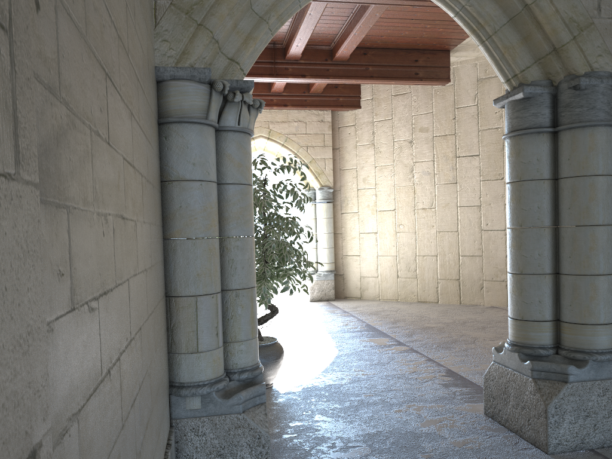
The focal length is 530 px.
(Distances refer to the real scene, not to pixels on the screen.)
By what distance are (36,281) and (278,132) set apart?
769 centimetres

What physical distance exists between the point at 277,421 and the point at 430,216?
5170 millimetres

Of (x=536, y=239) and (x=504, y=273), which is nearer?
(x=536, y=239)

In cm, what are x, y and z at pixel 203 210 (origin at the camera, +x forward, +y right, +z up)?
(215, -42, 18)

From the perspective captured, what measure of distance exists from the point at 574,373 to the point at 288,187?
787cm

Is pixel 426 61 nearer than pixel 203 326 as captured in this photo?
No

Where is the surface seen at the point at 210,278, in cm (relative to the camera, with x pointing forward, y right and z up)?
(217, -39, -10)

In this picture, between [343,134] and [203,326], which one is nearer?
[203,326]

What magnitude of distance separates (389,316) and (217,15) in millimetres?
4944

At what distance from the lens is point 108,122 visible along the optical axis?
1.01m

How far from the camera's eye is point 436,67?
265 inches

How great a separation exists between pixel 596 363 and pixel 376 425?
3.75ft

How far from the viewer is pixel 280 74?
20.9 feet

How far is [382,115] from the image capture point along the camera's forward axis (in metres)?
7.90

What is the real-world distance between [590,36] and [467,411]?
205 cm

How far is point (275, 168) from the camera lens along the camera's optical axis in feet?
11.8

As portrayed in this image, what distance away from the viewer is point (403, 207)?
7793mm

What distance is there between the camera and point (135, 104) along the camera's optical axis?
4.72 feet

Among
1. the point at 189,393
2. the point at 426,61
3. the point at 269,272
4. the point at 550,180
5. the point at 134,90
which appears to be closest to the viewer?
the point at 134,90

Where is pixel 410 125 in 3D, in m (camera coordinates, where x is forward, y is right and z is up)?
(7.66, 1.52, 1.87)

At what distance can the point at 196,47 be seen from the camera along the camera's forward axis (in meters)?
2.13

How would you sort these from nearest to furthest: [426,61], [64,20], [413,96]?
[64,20] < [426,61] < [413,96]

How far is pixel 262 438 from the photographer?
7.24 feet
